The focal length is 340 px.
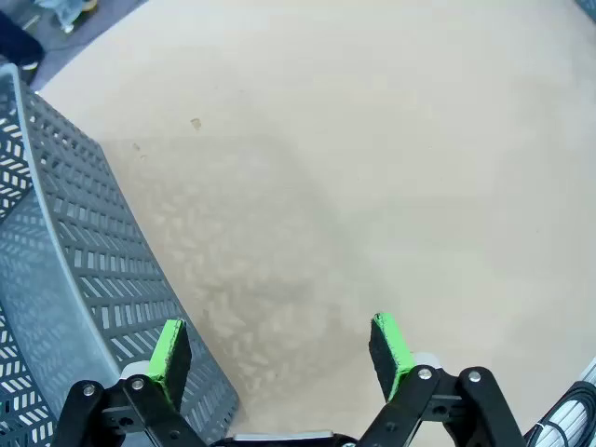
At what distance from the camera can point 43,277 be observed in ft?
0.849

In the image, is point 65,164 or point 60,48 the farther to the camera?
point 60,48

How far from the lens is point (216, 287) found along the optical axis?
25.5cm

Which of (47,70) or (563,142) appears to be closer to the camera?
(563,142)

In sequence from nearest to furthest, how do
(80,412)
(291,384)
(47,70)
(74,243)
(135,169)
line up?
(80,412) → (74,243) → (291,384) → (135,169) → (47,70)

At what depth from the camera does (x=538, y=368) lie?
0.746 feet

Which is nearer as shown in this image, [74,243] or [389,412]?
[389,412]

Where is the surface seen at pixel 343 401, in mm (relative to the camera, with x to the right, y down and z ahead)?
(35, 138, 238)

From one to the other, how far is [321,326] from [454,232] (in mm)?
128

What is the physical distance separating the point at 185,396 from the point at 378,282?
0.158 m

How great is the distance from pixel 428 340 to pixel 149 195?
0.257m

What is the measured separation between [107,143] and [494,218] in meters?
0.351

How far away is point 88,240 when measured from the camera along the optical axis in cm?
16.7

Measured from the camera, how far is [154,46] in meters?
0.288

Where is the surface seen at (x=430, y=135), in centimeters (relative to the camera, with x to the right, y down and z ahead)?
(11.0, -7.5, 25.9)

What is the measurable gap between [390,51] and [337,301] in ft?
0.732

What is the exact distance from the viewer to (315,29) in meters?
0.280

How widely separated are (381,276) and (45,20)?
2187mm

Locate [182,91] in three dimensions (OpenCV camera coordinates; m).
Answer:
(-0.104, -0.121, 0.279)

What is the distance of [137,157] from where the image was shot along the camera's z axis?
0.897ft

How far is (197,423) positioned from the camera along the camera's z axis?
16.0 centimetres

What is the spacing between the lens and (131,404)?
8.0 centimetres

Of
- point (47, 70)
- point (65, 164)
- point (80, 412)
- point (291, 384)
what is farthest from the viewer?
point (47, 70)
